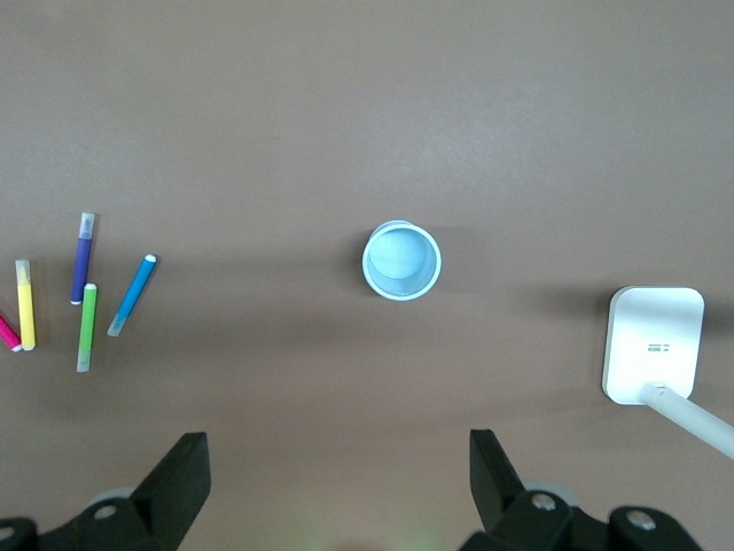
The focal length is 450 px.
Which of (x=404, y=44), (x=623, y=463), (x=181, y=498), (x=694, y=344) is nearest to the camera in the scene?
(x=181, y=498)

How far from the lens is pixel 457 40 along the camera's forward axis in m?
0.56

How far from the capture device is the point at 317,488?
2.219ft

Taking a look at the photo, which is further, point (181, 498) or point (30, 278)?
point (30, 278)

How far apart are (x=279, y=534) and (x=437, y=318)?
0.43m

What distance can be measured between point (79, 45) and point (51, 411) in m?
0.53

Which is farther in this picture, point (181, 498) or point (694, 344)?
point (694, 344)

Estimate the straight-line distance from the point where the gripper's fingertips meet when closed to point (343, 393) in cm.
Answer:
49.7

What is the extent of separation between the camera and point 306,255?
0.61m

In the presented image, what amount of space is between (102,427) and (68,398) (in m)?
0.07

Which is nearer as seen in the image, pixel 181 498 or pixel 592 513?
pixel 181 498

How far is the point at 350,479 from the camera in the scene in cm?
67.2

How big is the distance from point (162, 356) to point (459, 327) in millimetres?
432

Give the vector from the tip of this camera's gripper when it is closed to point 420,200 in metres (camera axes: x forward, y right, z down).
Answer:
(0.433, 0.079, -0.163)

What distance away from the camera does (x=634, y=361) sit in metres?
0.61

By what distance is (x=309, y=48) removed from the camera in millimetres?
567

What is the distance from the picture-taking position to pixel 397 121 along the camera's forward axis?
57.9 cm

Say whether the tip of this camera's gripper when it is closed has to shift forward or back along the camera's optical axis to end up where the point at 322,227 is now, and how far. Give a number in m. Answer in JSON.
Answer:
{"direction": "forward", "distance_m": 0.443}

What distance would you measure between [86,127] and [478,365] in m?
0.63

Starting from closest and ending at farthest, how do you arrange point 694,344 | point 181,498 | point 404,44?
1. point 181,498
2. point 404,44
3. point 694,344

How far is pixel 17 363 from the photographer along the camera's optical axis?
65.5 centimetres

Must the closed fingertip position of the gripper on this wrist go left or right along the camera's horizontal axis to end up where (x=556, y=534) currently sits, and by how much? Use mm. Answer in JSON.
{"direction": "right", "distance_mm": 50}

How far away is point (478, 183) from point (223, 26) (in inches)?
15.28

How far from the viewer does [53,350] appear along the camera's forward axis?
0.65 meters

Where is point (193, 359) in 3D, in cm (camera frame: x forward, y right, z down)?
(64.5, -25.7, 12.0)

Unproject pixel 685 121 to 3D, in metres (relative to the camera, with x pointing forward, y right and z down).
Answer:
(0.568, 0.408, -0.202)

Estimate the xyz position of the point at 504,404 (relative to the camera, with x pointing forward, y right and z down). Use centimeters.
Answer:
(64.3, 19.5, 18.5)
